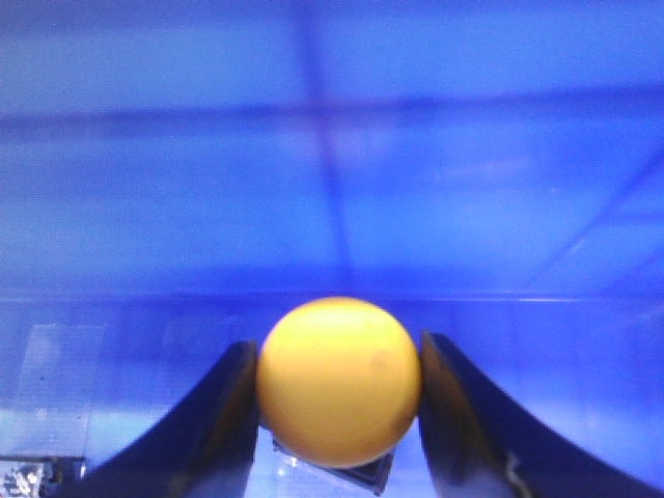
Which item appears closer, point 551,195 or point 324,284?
point 551,195

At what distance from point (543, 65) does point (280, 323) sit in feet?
0.230

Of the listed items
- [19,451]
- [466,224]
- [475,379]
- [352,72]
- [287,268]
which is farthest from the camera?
[19,451]

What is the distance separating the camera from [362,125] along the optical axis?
7.8 centimetres

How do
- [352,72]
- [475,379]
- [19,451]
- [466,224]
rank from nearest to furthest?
[352,72] → [475,379] → [466,224] → [19,451]

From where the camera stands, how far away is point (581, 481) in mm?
63

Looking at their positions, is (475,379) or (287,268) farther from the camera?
(287,268)

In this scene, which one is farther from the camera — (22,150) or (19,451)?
(19,451)

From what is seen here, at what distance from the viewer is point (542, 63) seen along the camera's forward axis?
65 mm

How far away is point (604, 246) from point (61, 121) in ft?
0.399

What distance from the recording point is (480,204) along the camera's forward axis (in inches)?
4.19

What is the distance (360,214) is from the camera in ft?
0.366

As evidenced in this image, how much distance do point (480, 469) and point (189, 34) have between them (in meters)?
0.066

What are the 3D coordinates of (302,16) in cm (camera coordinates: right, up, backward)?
(-0.4, 2.6, -5.9)

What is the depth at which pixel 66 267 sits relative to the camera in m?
0.153

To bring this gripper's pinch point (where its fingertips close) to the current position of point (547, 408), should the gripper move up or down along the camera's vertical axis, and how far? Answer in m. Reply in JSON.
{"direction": "down", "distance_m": 0.024}

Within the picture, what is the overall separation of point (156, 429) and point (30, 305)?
0.143 m

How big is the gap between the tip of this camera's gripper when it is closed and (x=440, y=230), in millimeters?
41

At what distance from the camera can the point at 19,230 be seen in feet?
0.403

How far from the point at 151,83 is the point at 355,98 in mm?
28

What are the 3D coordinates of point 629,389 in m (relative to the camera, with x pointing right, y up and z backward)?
(0.097, -0.050, -0.169)

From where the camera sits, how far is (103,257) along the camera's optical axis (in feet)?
0.471

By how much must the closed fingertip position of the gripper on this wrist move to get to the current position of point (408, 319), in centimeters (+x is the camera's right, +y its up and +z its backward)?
(2.5, 0.3, -6.4)

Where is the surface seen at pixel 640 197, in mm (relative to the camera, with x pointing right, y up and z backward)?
(60, 8, -102)

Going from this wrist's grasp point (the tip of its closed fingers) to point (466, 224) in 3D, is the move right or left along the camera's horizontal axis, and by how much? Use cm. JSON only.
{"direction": "right", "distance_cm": 2.9}

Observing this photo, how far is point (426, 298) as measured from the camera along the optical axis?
7.17 inches

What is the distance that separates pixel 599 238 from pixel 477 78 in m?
0.074
